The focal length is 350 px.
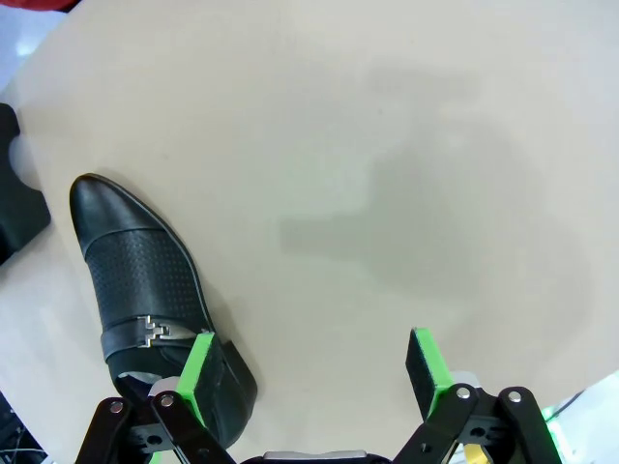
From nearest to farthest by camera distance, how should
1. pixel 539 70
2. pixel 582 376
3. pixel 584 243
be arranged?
pixel 539 70 → pixel 584 243 → pixel 582 376

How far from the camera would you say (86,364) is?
37.2 cm

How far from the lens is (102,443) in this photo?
0.069 m

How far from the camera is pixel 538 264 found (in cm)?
25.0

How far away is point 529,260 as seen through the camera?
0.251 metres

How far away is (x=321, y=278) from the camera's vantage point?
0.936ft

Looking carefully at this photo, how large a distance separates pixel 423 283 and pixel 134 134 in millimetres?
279

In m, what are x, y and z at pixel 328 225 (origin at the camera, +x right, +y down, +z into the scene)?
(0.015, -0.010, 0.273)

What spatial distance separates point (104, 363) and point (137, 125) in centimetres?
28.6

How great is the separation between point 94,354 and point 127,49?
0.346m

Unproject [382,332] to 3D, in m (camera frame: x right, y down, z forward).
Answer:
(0.063, 0.079, 0.289)

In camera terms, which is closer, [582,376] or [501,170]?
[501,170]

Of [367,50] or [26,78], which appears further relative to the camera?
[26,78]

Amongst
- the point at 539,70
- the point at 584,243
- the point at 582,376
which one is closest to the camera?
the point at 539,70

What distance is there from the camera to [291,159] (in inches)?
10.39

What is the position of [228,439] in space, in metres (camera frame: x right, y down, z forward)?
(-0.067, 0.167, 0.256)

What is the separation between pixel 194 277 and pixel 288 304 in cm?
8.4

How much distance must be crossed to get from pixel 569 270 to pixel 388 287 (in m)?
0.166

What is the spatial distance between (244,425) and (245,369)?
0.184ft

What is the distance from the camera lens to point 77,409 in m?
0.409

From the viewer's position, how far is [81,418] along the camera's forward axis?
1.355 ft

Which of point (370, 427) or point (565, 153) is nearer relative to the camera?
point (565, 153)

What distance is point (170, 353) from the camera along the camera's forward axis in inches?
9.39
